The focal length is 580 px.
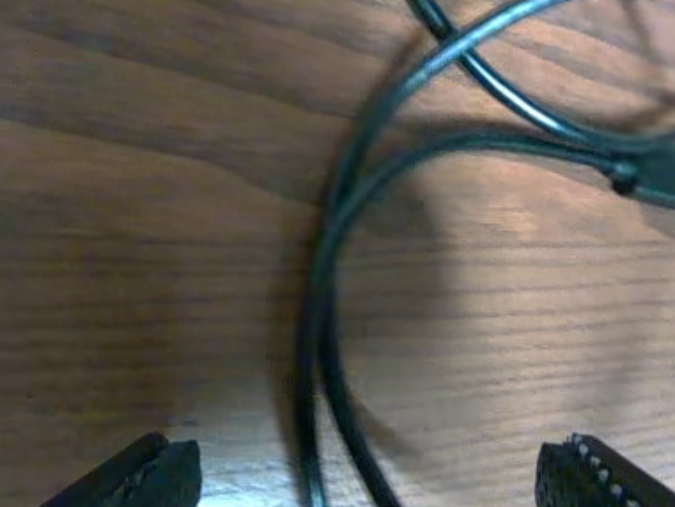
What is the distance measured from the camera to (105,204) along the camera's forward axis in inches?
4.05

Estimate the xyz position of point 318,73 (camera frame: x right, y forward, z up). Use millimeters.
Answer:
(-4, 117, 36)

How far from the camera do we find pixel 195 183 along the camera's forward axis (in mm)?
108

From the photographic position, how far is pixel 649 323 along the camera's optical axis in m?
0.150

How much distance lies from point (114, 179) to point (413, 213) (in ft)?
0.195

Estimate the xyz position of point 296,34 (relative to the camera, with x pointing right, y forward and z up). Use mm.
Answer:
(-8, 115, 43)

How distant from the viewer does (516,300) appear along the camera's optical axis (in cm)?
13.4

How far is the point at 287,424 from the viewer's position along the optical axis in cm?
11.5

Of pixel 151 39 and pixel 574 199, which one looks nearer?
pixel 151 39

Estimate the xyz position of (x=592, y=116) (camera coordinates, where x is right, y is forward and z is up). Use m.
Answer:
(0.065, 0.142, 0.035)

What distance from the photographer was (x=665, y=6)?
0.152 metres

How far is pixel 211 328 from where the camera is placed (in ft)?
0.359

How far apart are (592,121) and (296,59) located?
78mm

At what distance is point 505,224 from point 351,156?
41mm

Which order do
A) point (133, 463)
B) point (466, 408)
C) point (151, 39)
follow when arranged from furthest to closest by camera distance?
1. point (466, 408)
2. point (151, 39)
3. point (133, 463)

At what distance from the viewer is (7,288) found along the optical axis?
98 millimetres

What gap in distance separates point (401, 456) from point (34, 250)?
8.2cm

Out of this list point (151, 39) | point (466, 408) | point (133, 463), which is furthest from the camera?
point (466, 408)

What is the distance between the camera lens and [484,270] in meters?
0.131

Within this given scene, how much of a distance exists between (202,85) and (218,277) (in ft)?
0.117

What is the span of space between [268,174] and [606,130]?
8.9cm

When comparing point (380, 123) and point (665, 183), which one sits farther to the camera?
point (665, 183)

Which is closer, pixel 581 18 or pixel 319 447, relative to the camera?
pixel 319 447
